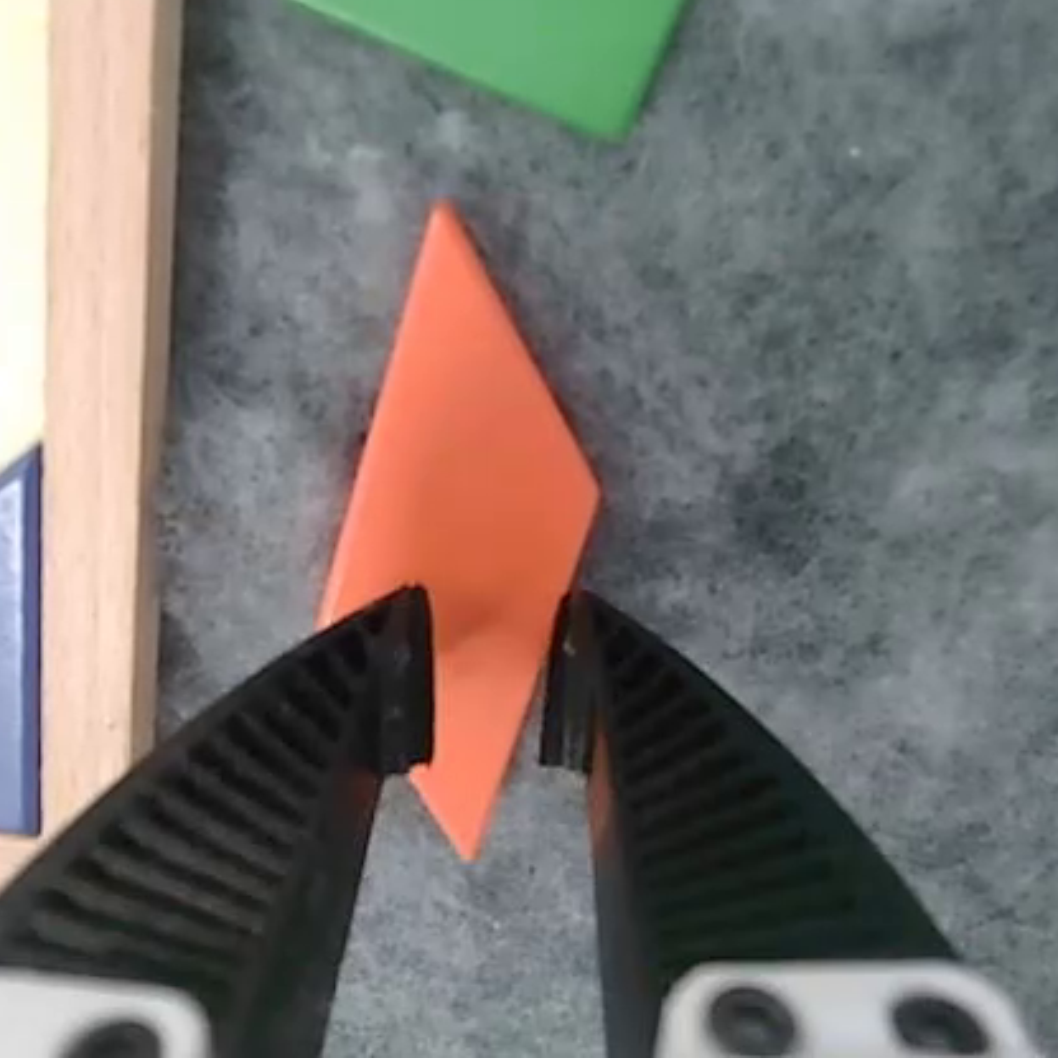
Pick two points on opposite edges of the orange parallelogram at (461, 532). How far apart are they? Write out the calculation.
Actual size ≈ 2.6 cm
Edge pixels: (349, 501), (577, 566)
Size in pixels = √((577 − 349)² + (566 − 501)²) = 237 px
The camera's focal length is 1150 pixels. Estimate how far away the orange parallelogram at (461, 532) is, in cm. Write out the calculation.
Depth = focal length × actual size / size in pixels = 1150 × 2.6 / 237 = 12.6 cm
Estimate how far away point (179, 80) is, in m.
0.12
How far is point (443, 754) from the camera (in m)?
0.14
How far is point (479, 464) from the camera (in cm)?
12.6
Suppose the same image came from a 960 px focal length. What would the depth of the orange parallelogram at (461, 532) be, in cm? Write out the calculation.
Depth = focal length × actual size / size in pixels = 960 × 2.6 / 237 = 10.5 cm
